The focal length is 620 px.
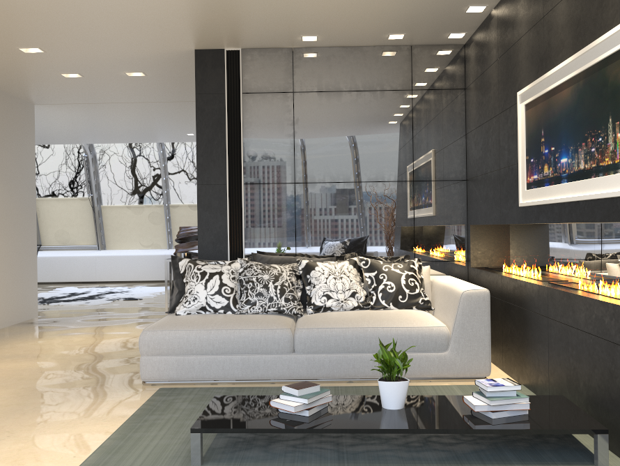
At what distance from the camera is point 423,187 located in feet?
19.5

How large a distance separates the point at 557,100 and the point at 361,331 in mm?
2072

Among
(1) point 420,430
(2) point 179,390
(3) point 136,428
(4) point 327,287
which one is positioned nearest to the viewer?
(1) point 420,430

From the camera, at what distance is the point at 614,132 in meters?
3.00

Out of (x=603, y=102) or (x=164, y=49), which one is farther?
(x=164, y=49)

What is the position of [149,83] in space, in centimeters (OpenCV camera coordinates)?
(-191, -177, 732)

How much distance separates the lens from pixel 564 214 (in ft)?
11.9

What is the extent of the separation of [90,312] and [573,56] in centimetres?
744

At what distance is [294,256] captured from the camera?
5974 millimetres

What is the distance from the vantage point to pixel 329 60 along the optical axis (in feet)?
19.5

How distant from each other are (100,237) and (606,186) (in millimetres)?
12458

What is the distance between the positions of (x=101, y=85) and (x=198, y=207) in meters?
2.51

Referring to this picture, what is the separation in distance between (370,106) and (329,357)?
2581 millimetres

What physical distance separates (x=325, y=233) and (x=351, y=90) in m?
1.40

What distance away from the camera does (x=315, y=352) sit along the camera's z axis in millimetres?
4587

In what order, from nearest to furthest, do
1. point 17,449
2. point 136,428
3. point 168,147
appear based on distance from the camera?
point 17,449, point 136,428, point 168,147

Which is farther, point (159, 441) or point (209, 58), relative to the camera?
point (209, 58)

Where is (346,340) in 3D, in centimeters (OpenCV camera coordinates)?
(27, 80, 458)

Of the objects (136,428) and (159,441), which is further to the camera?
(136,428)

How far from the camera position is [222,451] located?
10.5 feet

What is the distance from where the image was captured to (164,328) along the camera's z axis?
4629 mm

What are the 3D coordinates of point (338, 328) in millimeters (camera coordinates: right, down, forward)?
(215, 707, 4601)

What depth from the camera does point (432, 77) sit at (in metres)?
5.95
